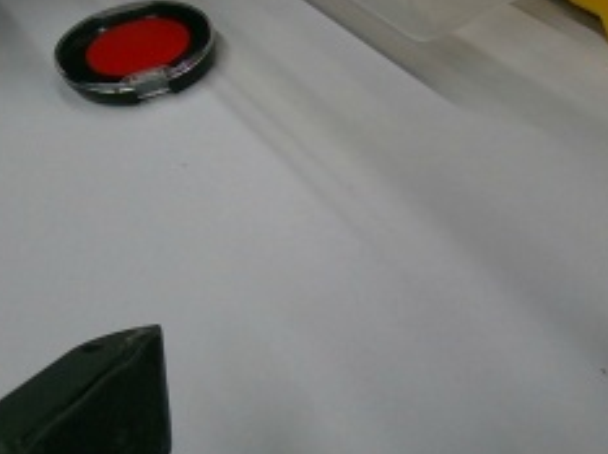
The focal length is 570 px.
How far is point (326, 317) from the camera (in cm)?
15.6
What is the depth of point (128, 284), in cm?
16.5
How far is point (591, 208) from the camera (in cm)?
17.7
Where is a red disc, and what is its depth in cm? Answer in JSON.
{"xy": [141, 45], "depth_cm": 22.3}
